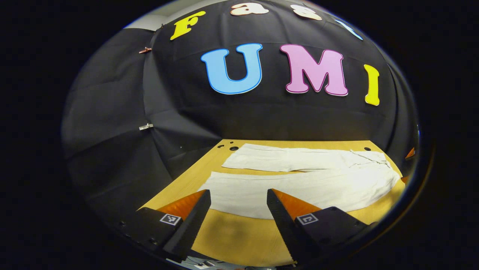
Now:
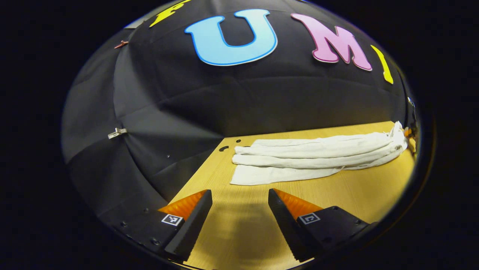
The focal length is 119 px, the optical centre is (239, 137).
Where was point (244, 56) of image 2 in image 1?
[238, 88]
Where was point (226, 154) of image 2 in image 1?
[222, 150]
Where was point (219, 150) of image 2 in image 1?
[217, 147]
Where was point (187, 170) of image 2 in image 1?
[192, 160]
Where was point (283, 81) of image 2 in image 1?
[264, 106]
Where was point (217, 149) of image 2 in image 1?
[216, 146]
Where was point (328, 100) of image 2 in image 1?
[300, 120]
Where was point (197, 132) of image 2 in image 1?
[204, 133]
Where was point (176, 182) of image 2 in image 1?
[182, 167]
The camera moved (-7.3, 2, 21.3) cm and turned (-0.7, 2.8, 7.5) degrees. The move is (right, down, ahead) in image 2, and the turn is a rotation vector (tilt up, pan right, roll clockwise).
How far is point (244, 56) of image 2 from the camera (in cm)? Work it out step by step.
Match in image 1: (238, 88)
Lens distortion: too large to triangulate
Depth ≈ 28.7 cm
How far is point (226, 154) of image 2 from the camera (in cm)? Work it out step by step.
Match in image 1: (222, 150)
Lens distortion: small
With the camera's turn undone = (222, 150) rotated by (0.7, -2.8, -7.5) degrees = (218, 151)
Parallax in x = 218 − 226 = -8 px, too small to triangulate
Depth ≈ 43.8 cm
